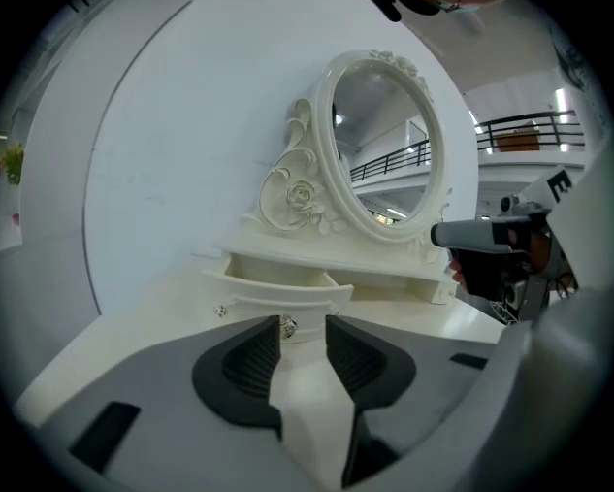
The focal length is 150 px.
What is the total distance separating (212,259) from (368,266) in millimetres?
350

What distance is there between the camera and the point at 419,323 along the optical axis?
257mm

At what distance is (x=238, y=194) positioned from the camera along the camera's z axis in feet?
1.037

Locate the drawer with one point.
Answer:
(278,287)

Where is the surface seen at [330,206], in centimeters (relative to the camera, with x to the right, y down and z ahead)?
(5.4, -9.2, 32.9)

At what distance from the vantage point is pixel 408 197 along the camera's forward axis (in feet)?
11.918

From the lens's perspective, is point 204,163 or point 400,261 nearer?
point 204,163

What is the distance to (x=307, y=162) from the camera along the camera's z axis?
28.7 centimetres

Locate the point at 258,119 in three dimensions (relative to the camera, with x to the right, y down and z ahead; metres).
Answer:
(-0.121, -0.315, 0.288)

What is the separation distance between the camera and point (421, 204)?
0.431m

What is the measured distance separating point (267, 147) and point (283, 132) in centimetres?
5.7

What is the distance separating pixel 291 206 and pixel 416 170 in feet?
13.122

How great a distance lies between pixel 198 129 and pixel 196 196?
175 mm

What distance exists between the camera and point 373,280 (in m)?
0.400

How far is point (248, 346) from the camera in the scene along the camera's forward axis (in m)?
0.070

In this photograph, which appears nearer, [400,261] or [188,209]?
[188,209]

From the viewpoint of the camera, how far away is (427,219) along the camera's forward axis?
0.410m

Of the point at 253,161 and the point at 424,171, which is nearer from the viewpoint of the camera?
the point at 253,161
